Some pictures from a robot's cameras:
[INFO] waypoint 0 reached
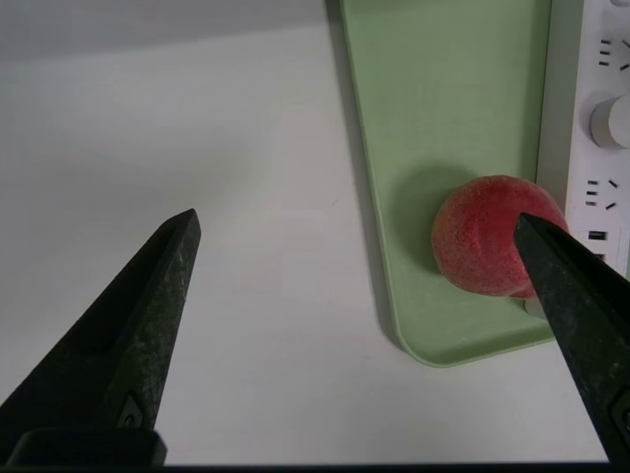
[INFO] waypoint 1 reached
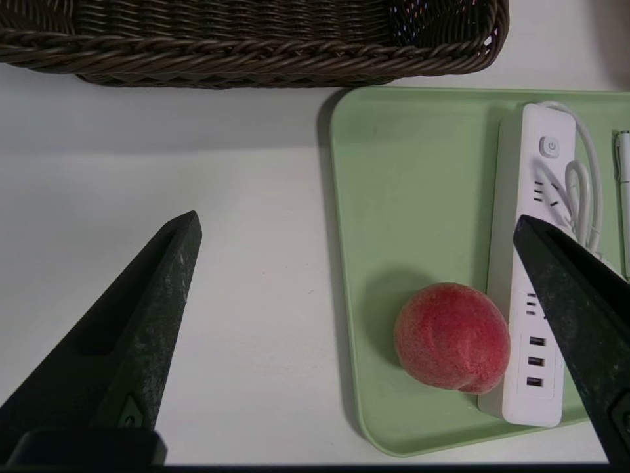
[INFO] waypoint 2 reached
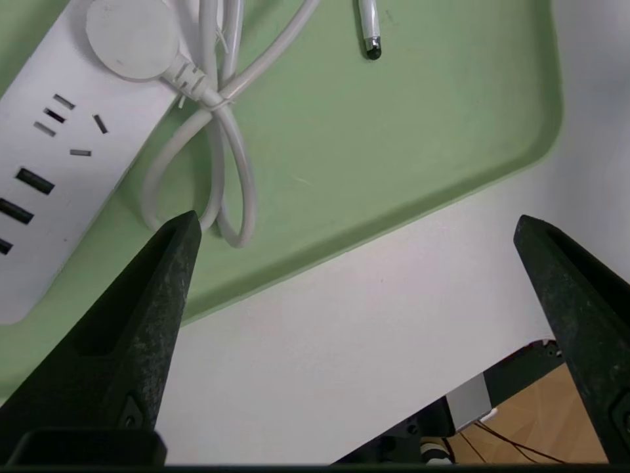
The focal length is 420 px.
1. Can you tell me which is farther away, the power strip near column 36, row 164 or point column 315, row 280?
Point column 315, row 280
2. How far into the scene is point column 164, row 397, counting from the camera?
Around 9.1 inches
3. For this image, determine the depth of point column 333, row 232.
Around 9.7 inches
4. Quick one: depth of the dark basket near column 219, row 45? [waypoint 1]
Around 8.3 inches
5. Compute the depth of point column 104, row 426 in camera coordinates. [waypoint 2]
Around 2.6 inches
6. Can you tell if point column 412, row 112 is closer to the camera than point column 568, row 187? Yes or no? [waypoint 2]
Yes
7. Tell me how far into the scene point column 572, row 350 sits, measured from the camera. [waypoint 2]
Around 3.7 inches
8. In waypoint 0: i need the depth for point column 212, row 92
Around 9.9 inches
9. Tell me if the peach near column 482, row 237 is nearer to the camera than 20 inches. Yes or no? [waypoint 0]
Yes
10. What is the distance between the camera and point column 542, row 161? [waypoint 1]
Around 12.5 inches
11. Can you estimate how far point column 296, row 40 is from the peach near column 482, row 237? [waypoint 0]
Around 6.2 inches
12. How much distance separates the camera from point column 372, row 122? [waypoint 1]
Around 12.9 inches
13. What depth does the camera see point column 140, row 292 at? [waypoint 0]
Around 3.5 inches
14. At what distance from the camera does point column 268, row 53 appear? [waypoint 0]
Around 10.0 inches
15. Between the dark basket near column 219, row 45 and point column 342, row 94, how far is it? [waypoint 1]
Around 5.4 inches
